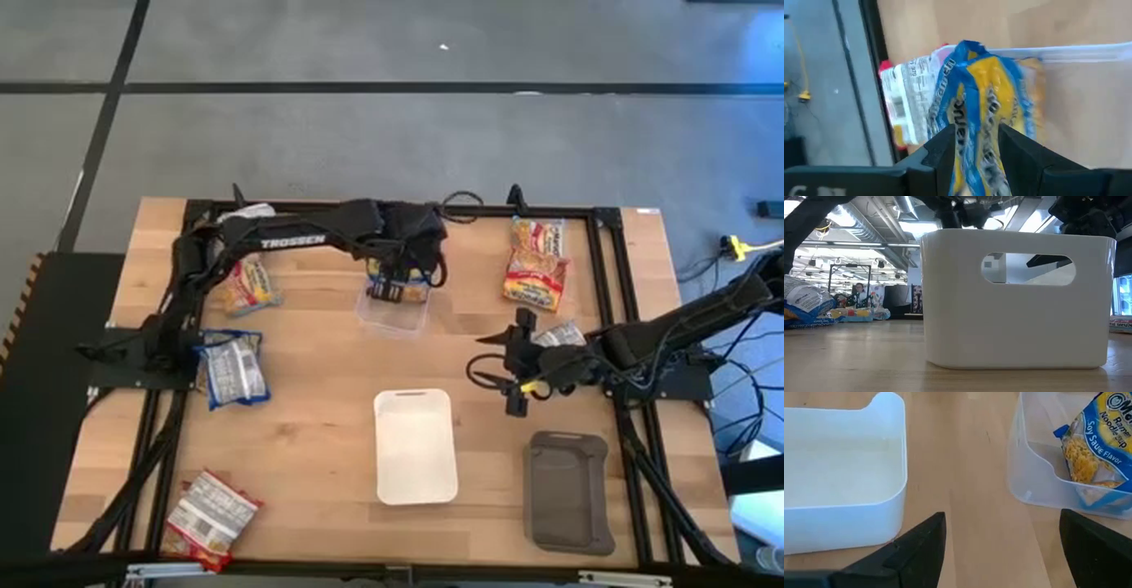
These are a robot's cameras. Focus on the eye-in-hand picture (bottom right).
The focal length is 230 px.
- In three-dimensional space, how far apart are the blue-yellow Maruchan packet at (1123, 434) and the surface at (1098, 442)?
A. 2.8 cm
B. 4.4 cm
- A.
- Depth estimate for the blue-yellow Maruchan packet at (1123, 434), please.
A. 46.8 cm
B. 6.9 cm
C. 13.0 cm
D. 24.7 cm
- D.
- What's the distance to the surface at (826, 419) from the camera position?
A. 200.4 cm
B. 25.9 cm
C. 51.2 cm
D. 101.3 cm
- B.
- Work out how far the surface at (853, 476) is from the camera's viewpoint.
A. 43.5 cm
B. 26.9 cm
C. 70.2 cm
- B.
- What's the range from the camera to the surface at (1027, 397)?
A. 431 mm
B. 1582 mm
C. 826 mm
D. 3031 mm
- A.
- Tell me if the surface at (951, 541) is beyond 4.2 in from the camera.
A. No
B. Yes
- B.
